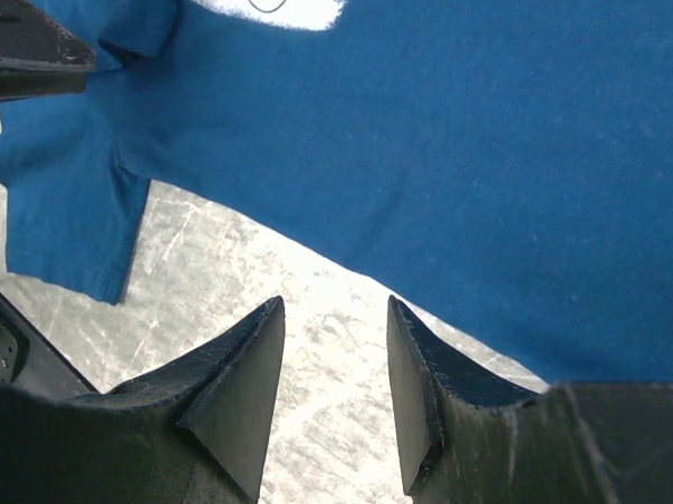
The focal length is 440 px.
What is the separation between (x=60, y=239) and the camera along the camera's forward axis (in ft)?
1.24

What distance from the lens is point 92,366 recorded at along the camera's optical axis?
38.6 centimetres

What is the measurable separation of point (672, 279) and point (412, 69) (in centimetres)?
15.7

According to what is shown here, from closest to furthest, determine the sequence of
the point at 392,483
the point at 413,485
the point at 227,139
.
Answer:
the point at 413,485 < the point at 392,483 < the point at 227,139

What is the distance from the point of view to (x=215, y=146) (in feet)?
0.94

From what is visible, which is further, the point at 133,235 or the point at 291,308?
the point at 133,235

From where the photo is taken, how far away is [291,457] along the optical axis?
0.29 m

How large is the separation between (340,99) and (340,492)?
24.2cm

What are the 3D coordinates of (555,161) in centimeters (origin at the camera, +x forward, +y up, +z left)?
(20.1, 4.2, -10.2)

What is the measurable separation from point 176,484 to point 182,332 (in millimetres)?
281

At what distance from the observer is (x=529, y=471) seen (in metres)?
0.04

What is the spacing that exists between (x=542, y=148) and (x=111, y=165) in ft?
0.96

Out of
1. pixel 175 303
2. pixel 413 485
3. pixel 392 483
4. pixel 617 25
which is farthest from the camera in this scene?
pixel 175 303

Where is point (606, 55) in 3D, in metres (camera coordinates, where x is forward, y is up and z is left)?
(0.187, 0.086, -0.118)

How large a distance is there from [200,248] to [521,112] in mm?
221

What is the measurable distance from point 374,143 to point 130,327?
25.1 centimetres

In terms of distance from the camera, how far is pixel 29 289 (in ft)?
1.36

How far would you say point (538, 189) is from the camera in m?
0.20

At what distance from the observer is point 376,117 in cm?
23.8

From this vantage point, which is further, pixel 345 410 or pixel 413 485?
pixel 345 410

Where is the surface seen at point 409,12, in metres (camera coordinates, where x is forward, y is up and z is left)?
(0.224, 0.123, -0.037)

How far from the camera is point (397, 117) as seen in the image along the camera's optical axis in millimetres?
233

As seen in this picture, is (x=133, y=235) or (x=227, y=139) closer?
(x=227, y=139)
